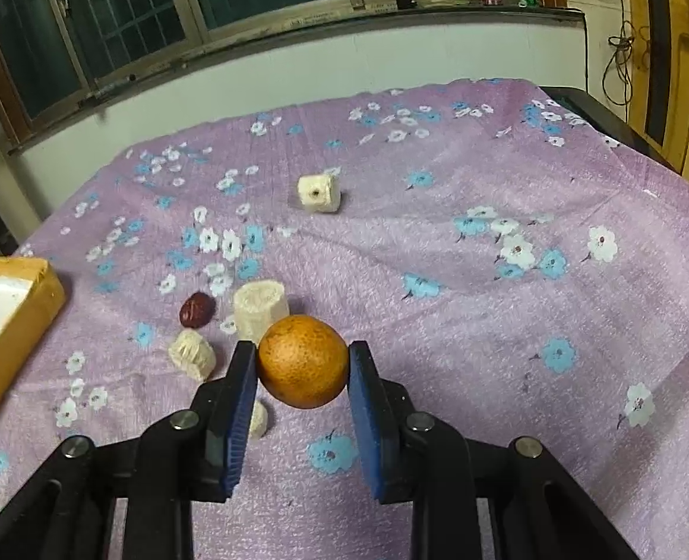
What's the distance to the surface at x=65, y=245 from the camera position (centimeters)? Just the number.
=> 37.4
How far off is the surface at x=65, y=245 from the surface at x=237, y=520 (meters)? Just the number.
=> 0.425
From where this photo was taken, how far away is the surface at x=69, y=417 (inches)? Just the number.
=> 7.2
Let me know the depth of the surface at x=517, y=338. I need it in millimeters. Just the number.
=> 182
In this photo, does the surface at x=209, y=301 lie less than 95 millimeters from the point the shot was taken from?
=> no
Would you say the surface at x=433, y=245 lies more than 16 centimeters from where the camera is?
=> yes
